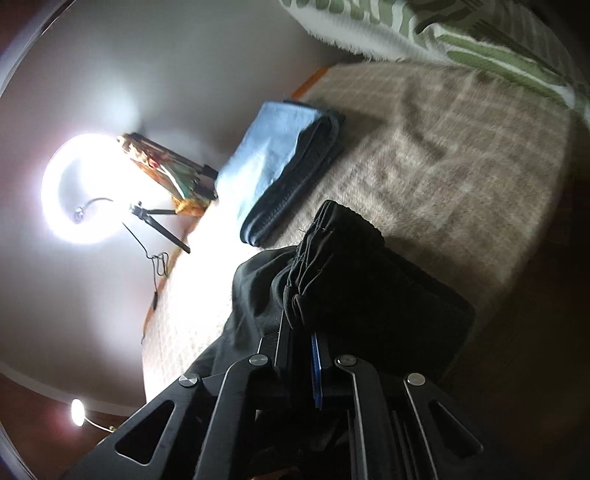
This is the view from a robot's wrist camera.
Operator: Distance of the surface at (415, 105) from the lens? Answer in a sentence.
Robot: It's 23.6 cm away.
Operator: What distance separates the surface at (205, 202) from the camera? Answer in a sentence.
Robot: It's about 58.4 cm away.
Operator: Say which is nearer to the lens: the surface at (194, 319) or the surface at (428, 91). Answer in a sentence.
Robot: I'd say the surface at (428, 91).
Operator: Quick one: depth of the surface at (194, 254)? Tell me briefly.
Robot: Depth: 52.1 cm.
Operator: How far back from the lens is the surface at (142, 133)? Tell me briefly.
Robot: Around 43.6 cm.
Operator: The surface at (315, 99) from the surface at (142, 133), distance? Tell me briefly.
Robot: Approximately 45.4 cm.
